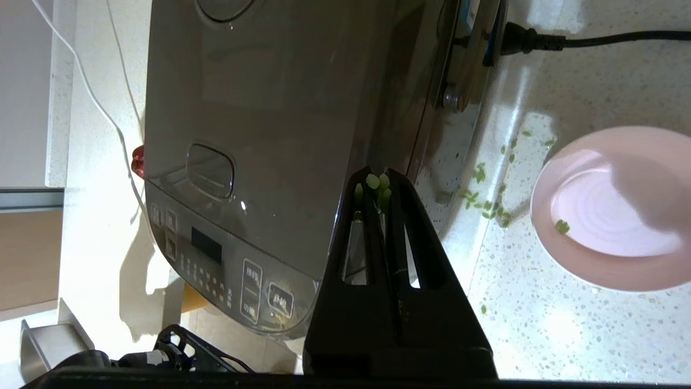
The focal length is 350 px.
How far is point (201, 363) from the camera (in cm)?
57.7
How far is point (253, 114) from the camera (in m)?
0.20
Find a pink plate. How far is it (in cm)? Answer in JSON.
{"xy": [612, 185], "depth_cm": 28.7}
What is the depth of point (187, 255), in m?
0.28
